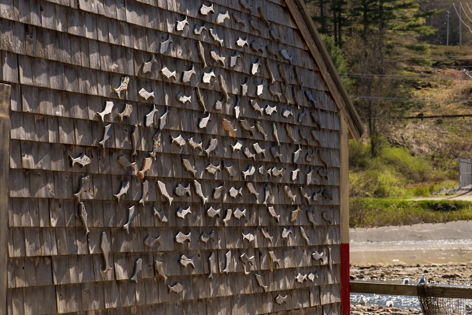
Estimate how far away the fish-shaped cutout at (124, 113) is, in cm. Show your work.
Opposite edges: (132, 105), (119, 120)
Physical size ≈ 14.9 cm
Size in the image = √((132 - 119)² + (120 - 105)²) = 20 px
Focal length ≈ 930 px
Depth = focal length · physical size / size in the image = 930 · 14.9 / 20 = 692.9 cm
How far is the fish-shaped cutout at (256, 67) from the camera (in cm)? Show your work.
Opposite edges: (259, 57), (253, 75)
Physical size ≈ 18.8 cm
Size in the image = √((259 - 253)² + (75 - 57)²) = 19 px
Depth = focal length · physical size / size in the image = 930 · 18.8 / 19 = 920.2 cm
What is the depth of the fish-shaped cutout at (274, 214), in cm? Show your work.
Opposite edges: (268, 206), (279, 221)
Physical size ≈ 18.8 cm
Size in the image = √((279 - 268)² + (221 - 206)²) = 19 px
Depth = focal length · physical size / size in the image = 930 · 18.8 / 19 = 920.2 cm
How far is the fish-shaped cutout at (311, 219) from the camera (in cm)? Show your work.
Opposite edges: (308, 209), (314, 228)
Physical size ≈ 22.3 cm
Size in the image = √((314 - 308)² + (228 - 209)²) = 20 px
Depth = focal length · physical size / size in the image = 930 · 22.3 / 20 = 1037.0 cm
